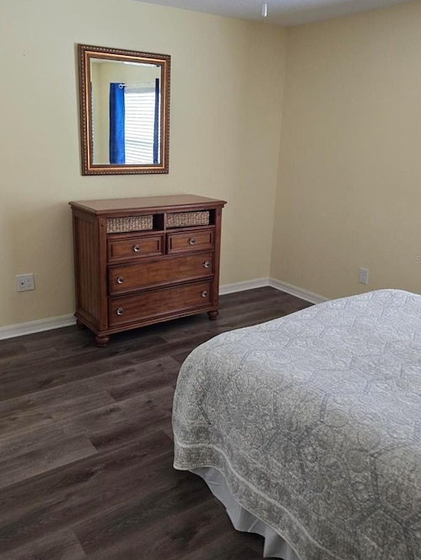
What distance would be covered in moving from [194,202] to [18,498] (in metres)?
2.17

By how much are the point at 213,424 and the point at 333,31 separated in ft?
10.5

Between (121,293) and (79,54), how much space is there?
1639 millimetres

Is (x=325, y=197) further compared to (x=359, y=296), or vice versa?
(x=325, y=197)

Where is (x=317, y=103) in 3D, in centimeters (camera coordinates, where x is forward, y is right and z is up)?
(381, 89, 147)

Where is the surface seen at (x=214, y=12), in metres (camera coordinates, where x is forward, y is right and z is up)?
(3.43, 0.03, 2.05)

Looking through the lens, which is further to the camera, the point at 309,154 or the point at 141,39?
the point at 309,154

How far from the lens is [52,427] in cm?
228

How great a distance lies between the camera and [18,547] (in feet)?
5.36

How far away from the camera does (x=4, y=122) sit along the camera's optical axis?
2.85 metres

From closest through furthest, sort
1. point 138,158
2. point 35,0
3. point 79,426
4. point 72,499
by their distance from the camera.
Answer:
point 72,499, point 79,426, point 35,0, point 138,158

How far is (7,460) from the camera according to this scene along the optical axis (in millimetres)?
2042

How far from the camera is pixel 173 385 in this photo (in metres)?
2.71

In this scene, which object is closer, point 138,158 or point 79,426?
point 79,426

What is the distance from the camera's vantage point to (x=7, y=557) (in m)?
1.59

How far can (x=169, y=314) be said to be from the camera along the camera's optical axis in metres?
3.39

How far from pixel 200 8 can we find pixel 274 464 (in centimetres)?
316

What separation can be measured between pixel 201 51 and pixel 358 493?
3.32 m

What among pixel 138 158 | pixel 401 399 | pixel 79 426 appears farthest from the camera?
pixel 138 158

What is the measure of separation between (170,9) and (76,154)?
129cm

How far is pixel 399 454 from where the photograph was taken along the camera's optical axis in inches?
47.9

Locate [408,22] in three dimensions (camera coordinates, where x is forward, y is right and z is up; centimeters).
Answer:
(309, 133, 174)

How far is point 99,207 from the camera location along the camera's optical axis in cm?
296
